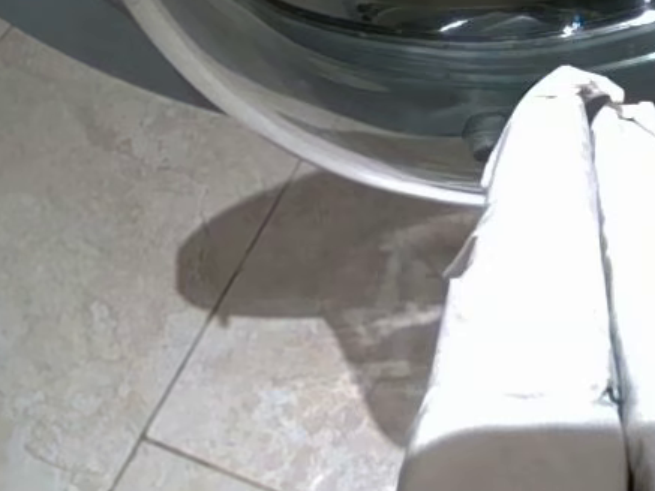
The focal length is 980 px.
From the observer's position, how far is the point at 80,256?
33.69 inches

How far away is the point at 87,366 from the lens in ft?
2.663

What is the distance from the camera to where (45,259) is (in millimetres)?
859

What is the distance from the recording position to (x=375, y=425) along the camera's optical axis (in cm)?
76.2

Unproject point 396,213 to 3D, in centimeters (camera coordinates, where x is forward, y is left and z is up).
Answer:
(84.4, -6.0, 2.9)

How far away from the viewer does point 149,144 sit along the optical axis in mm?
897

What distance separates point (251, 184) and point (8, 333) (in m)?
0.222

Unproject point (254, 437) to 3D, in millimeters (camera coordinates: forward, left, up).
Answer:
(771, 52, -143)

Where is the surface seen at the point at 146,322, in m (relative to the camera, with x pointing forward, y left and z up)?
(0.821, 0.140, -0.059)

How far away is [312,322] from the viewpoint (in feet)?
2.634

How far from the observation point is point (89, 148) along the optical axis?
0.903m

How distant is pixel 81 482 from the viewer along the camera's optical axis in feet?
2.535

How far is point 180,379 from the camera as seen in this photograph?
79.6 centimetres

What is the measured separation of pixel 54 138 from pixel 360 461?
0.401 meters
